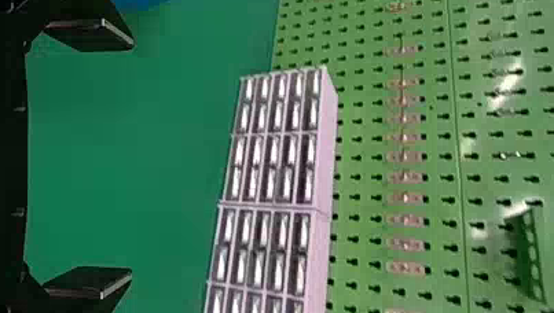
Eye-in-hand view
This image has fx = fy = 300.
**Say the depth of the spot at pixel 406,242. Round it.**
About 0.64 meters

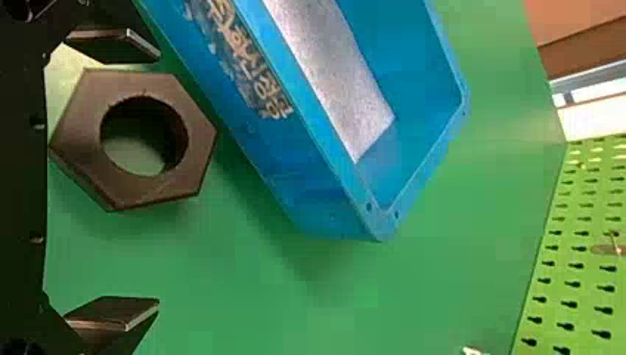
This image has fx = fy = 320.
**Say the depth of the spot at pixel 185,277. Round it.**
About 0.25 meters

